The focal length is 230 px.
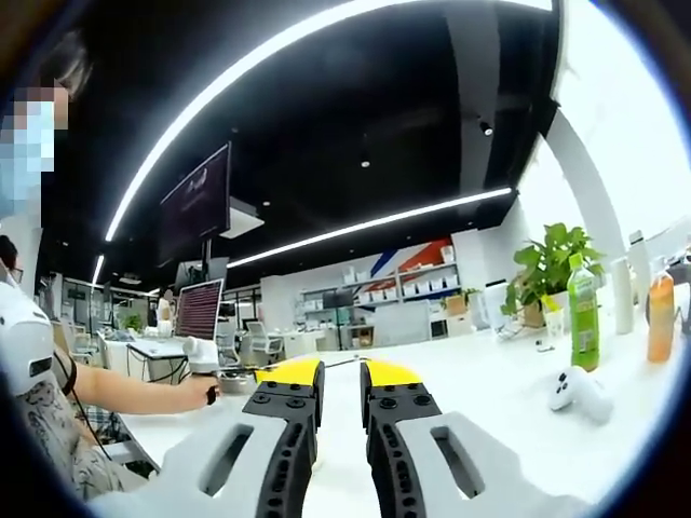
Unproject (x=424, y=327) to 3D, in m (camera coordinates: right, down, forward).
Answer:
(0.566, 0.490, 1.455)

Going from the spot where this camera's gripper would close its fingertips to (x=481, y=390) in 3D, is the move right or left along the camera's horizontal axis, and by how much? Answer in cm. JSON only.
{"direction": "right", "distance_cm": 25.4}

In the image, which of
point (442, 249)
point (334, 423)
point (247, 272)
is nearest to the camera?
point (334, 423)

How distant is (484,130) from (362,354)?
2.659 metres

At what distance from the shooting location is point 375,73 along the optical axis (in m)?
1.654

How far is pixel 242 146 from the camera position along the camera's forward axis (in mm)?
2344

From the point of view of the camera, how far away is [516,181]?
10.283ft

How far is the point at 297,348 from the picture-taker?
334.3 cm

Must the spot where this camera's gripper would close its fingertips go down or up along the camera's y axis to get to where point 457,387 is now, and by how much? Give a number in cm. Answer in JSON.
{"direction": "down", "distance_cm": 22.0}

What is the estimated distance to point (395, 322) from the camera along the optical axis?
1.622 meters

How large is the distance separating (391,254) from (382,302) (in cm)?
125.9

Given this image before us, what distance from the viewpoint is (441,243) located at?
5.220 m

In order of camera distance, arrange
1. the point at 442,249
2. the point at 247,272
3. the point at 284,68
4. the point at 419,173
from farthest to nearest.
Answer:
1. the point at 247,272
2. the point at 442,249
3. the point at 419,173
4. the point at 284,68

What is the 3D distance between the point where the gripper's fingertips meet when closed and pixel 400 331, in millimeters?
1576

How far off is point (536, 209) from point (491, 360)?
12.364 ft

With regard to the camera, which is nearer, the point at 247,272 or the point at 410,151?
the point at 410,151

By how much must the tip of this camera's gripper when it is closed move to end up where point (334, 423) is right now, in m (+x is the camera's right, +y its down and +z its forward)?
(-0.028, 0.237, 0.192)

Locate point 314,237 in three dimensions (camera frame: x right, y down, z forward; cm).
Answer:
(-57.3, -38.3, 449.3)

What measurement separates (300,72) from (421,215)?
3685 millimetres

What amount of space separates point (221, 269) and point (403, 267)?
4.371 m

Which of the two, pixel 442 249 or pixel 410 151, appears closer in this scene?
pixel 410 151

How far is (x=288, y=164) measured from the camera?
2.828 meters

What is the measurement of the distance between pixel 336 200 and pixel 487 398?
12.290ft

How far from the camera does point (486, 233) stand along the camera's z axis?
4741mm

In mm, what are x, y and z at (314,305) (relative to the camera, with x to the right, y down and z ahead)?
(-720, 1225, 5571)

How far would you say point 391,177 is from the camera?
334.3cm

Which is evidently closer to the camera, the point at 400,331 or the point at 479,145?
the point at 400,331
